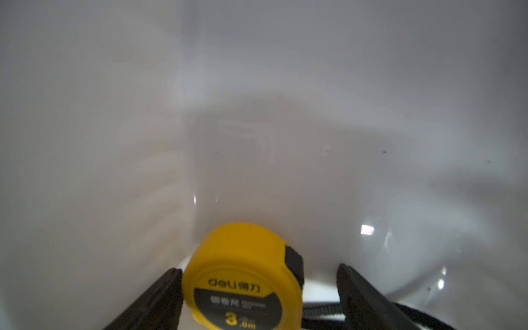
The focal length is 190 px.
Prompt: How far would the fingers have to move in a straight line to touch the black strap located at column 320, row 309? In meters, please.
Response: 0.040

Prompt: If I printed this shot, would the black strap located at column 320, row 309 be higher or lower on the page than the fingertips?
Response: lower

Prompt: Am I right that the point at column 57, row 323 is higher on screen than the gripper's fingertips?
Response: no

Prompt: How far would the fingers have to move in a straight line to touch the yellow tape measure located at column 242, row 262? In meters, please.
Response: 0.029

